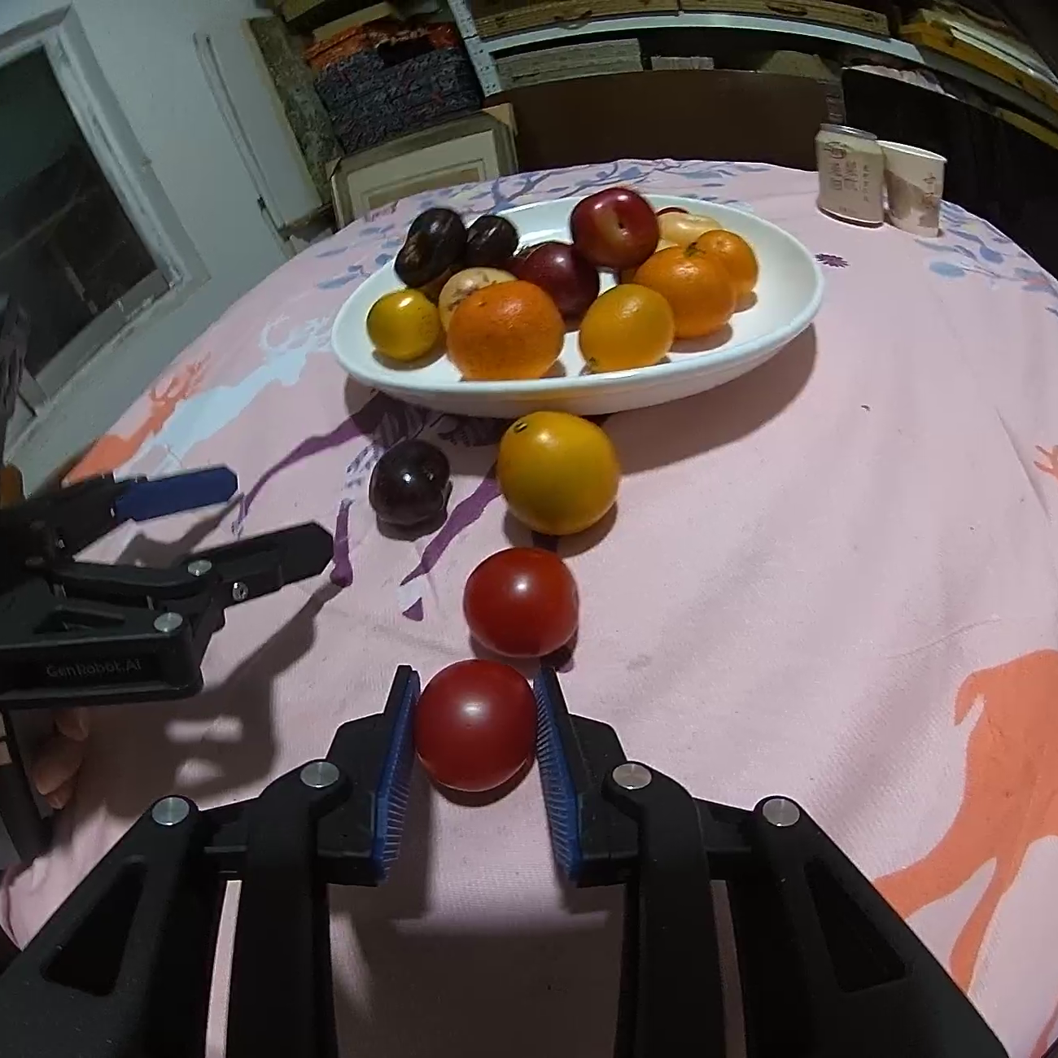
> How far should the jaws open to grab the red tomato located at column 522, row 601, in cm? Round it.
3 cm
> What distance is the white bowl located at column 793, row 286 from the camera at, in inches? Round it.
7 in
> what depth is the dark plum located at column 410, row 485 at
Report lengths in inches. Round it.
7 in
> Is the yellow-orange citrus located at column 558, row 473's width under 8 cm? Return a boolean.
True
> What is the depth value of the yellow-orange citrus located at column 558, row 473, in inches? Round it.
5 in
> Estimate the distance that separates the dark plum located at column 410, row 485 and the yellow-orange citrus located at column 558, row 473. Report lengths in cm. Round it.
6 cm
